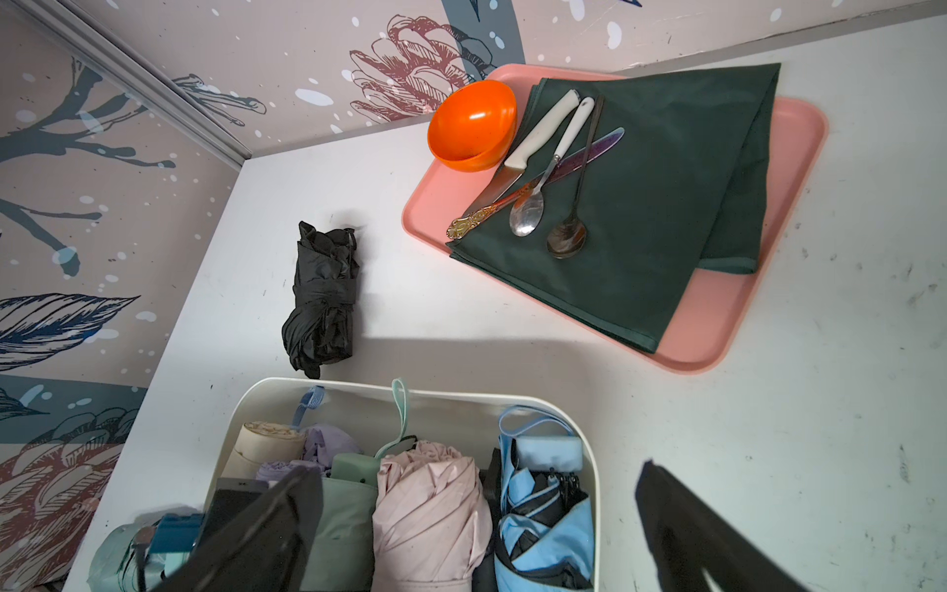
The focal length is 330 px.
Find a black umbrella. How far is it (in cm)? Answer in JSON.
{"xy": [319, 297], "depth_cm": 40.1}
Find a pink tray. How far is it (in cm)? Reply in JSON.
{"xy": [718, 334], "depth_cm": 27.7}
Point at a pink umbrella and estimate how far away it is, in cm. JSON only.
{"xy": [430, 506], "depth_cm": 21.8}
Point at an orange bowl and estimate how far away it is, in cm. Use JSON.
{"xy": [474, 127], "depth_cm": 42.0}
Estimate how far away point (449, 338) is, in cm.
37.2
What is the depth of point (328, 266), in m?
0.407
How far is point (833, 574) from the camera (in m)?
0.214
